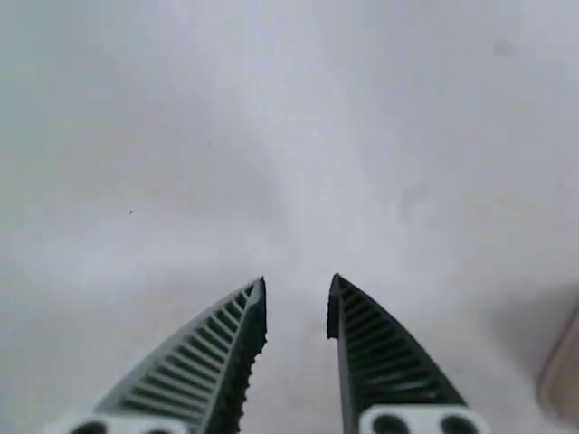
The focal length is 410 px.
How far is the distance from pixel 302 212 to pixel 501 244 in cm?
7.6

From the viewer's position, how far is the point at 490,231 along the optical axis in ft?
0.505

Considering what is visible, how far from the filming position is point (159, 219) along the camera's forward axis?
149mm

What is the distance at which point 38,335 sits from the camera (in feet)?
0.509

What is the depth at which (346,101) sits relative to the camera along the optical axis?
14.4 centimetres

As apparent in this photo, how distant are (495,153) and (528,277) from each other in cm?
5.0

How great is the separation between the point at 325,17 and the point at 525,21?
0.229 feet

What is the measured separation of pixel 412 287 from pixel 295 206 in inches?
2.16

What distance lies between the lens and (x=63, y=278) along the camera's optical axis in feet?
0.497

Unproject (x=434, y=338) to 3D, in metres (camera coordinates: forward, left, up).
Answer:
(0.161, -0.057, -0.047)

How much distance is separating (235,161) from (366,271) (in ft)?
0.210

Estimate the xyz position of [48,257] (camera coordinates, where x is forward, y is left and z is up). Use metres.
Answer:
(0.150, 0.088, -0.014)

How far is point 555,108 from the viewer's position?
14.7 centimetres

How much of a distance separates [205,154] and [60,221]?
58mm

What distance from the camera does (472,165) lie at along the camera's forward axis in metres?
0.150

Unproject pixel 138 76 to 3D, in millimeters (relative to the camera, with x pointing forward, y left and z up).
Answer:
(141, 52, 49)

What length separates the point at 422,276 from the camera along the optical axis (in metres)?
0.156

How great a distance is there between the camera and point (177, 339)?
0.098 m
